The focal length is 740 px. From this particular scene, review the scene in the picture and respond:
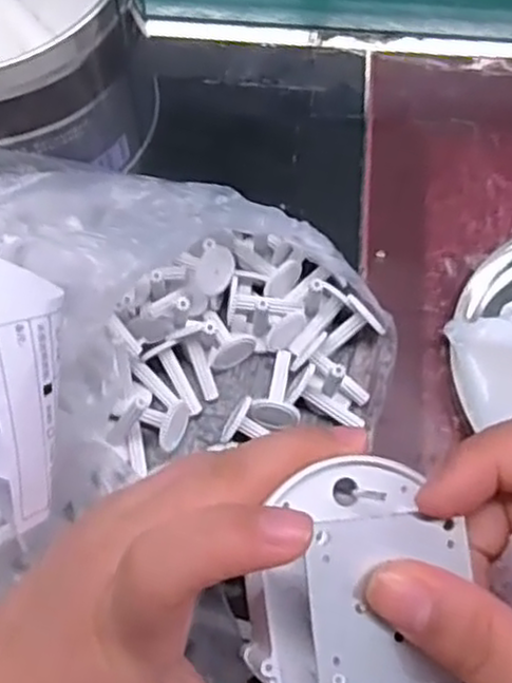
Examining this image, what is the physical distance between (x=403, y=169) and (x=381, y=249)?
0.045 metres

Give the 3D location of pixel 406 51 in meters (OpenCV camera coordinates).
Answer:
(0.075, -0.147, 0.377)

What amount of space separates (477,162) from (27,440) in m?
0.243

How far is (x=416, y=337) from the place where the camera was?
1.061ft

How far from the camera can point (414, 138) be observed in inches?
14.09

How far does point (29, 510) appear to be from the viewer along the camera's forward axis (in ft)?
0.776

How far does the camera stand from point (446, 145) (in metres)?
0.359

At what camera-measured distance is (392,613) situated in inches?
7.48

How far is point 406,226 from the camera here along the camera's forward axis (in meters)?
0.341

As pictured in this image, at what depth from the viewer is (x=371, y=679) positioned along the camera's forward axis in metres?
0.194

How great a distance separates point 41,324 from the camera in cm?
22.8

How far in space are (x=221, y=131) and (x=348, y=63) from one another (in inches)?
2.94

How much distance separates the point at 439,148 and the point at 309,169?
0.062m

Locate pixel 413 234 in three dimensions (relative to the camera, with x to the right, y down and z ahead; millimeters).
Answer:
(68, -49, 340)

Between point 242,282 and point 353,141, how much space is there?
9.7 centimetres

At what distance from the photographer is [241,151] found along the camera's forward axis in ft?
1.157

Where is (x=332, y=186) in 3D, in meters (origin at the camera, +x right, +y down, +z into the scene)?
(0.034, -0.073, 0.348)
